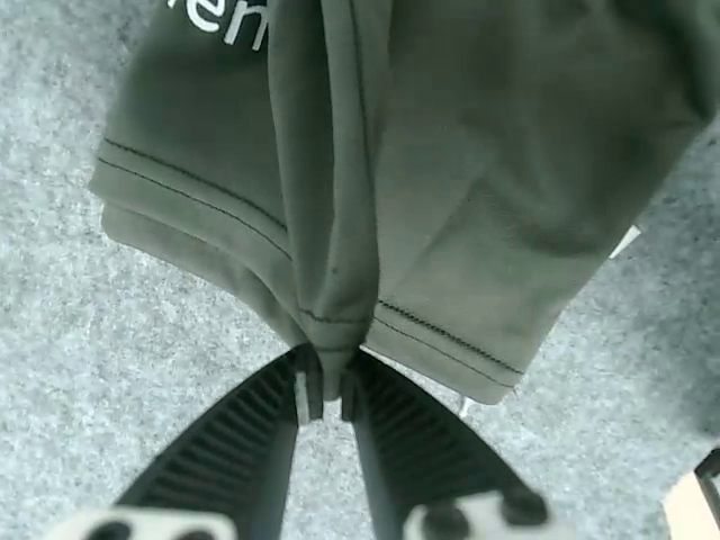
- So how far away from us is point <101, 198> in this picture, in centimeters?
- 16.9 cm
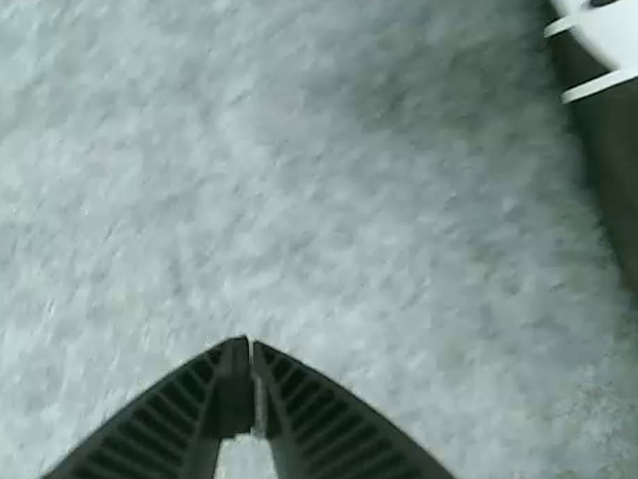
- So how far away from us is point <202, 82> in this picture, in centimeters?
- 20.3 cm
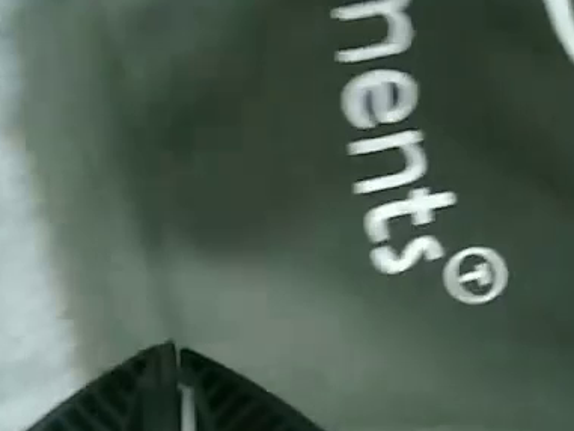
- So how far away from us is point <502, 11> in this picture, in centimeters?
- 14.5 cm
